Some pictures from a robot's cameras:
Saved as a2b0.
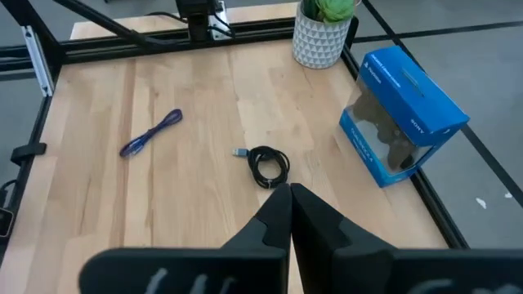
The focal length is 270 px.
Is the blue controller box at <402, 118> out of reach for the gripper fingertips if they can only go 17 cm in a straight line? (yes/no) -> yes
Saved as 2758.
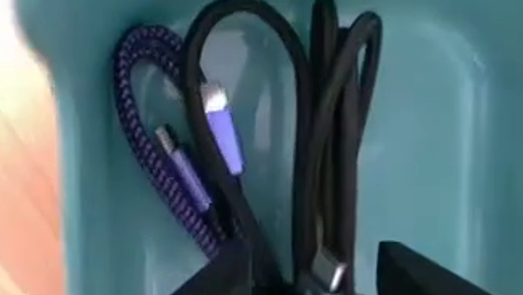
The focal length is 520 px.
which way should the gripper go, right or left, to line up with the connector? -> left
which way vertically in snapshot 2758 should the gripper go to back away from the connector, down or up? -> down
